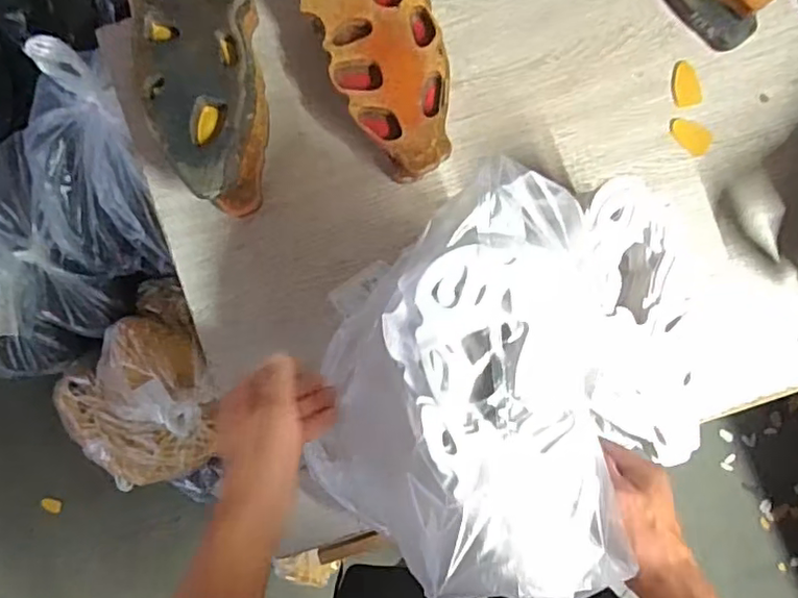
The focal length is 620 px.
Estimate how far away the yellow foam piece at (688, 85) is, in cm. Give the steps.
Endpoints: (680, 61), (690, 108)
Actual span ≈ 5.1 cm
Span in the image = √((690 - 680)² + (108 - 61)²) = 48 px
Depth = focal length × actual span / span in the image = 620 × 5.1 / 48 = 65.9 cm
